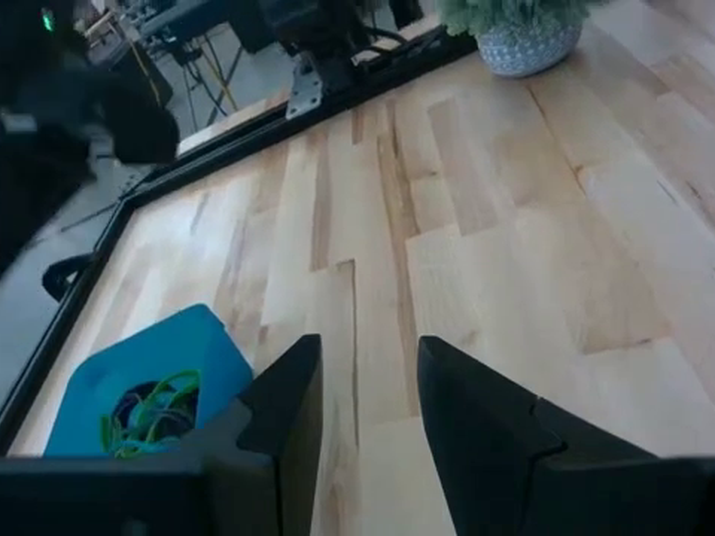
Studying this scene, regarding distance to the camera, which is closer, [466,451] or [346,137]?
[466,451]

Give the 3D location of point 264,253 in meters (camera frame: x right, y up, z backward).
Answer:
(-0.092, 0.014, -0.467)

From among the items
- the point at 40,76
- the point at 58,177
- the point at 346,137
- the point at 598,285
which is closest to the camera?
the point at 40,76

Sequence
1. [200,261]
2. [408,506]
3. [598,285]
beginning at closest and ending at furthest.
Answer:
[408,506], [598,285], [200,261]

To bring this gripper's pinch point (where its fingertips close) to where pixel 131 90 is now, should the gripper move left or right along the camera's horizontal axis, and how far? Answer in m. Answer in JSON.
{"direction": "left", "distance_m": 0.097}

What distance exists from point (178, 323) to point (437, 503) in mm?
209

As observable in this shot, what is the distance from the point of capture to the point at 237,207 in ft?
1.829

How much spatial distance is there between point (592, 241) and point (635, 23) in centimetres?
27.6

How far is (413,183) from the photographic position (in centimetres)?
43.9

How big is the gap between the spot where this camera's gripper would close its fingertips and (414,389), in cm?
19.4

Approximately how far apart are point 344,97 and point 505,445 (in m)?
0.581

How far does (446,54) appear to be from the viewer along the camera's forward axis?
1.863ft

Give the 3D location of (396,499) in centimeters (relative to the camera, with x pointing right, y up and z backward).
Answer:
(2.0, -12.2, -25.3)

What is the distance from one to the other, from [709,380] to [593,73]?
30.5 centimetres

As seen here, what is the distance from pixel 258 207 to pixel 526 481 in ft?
1.644

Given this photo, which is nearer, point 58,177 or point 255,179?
point 58,177

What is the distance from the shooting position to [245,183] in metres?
0.593

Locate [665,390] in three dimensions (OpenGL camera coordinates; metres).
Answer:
(0.146, -0.058, -0.236)

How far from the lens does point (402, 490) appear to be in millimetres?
255

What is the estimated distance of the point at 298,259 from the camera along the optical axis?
1.431 ft

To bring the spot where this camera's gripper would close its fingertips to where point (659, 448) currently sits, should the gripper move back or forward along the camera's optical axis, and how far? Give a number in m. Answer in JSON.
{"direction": "forward", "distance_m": 0.111}

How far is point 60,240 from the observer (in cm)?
332.9

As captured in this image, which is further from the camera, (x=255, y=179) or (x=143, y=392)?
(x=255, y=179)

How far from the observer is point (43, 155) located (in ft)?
0.685

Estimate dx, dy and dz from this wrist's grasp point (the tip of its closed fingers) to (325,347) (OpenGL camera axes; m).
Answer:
(-0.027, -0.038, -0.239)

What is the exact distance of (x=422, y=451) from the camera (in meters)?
0.265

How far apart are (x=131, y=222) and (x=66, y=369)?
25.9cm
